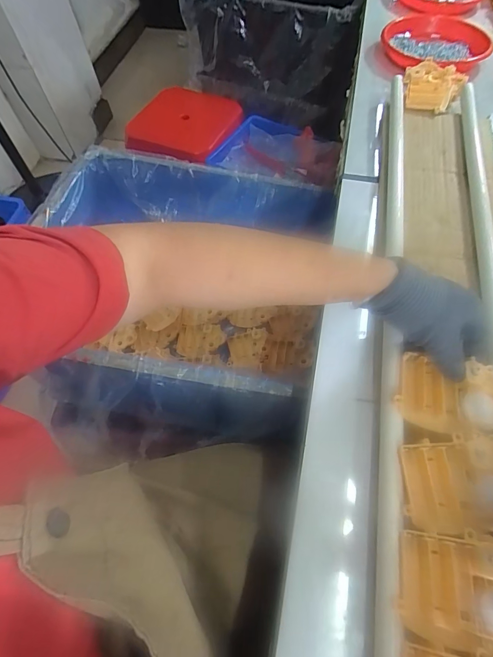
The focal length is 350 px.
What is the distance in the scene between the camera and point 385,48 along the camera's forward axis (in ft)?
2.11

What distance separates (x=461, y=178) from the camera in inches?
19.32

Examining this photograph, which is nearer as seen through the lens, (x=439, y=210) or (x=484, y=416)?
(x=484, y=416)

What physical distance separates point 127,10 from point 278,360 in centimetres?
221.0

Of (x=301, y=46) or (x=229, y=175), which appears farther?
(x=301, y=46)

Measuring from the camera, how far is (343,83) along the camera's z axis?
96.6cm

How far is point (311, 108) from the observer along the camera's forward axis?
1.07 m

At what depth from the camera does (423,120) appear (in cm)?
56.4

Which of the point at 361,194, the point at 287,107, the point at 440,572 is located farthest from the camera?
the point at 287,107

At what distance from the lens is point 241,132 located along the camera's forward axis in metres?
1.00

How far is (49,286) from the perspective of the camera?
0.22m

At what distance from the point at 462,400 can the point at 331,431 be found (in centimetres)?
12.2

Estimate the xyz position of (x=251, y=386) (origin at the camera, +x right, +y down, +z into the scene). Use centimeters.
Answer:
(0.7, 7.2, 43.2)

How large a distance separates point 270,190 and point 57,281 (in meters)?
0.50

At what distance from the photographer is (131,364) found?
17.54 inches

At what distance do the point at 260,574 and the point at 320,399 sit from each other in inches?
8.23

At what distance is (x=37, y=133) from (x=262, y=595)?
1875 mm

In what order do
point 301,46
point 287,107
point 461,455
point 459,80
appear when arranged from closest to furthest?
point 461,455, point 459,80, point 301,46, point 287,107

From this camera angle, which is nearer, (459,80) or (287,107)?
(459,80)

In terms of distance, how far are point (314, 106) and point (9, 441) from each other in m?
1.17

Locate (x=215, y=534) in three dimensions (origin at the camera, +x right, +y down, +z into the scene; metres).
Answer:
(-0.036, 0.240, 0.408)

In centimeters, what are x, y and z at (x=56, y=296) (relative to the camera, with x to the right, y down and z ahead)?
(-11.4, -1.9, 21.8)

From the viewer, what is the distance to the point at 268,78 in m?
1.11
